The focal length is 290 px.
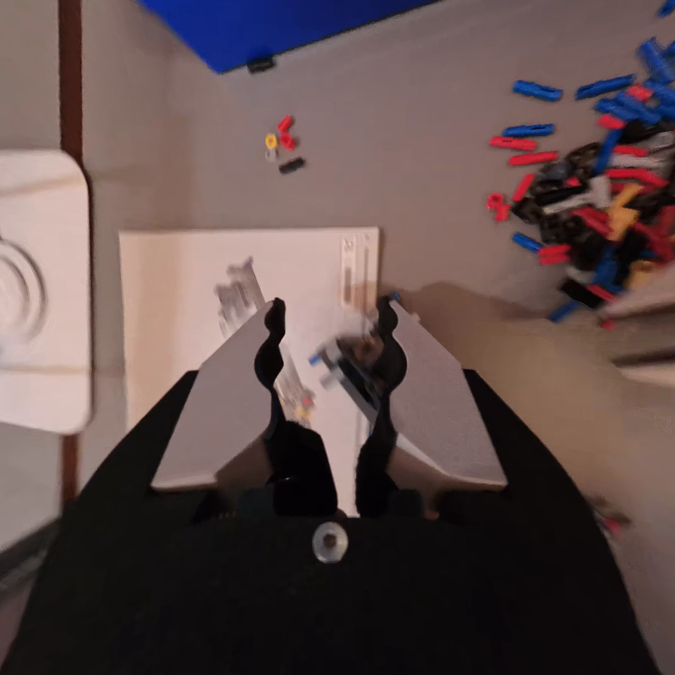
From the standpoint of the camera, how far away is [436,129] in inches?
6.89

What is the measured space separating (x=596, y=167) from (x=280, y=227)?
181 mm

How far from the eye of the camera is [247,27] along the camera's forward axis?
0.543ft

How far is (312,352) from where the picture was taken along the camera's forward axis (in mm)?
203

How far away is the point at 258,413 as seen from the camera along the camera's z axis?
0.078m

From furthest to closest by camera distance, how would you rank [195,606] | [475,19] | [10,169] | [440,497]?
[10,169], [475,19], [440,497], [195,606]

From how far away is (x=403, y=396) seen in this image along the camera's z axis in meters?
0.084

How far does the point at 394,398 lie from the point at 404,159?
161mm

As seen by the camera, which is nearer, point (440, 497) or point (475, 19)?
point (440, 497)

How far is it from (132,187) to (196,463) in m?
0.239

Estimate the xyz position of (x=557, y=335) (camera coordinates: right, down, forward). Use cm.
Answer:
(13.0, -0.1, 17.5)

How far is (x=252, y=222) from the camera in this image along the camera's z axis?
0.203 m

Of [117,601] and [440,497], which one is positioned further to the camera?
[440,497]

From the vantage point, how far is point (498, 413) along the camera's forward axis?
7.9cm

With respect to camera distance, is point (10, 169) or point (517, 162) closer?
point (517, 162)

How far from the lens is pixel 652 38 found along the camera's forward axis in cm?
15.0

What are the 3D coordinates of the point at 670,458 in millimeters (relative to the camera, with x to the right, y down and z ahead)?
(192, 70, 171)

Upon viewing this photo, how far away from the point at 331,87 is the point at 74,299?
247 mm

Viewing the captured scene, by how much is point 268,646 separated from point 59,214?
0.313 meters

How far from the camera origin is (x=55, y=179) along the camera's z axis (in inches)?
8.88

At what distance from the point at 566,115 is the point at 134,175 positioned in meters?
0.280

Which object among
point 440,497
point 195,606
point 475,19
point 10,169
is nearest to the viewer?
point 195,606

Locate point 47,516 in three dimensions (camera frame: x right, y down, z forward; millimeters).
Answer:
(-263, 162, 266)
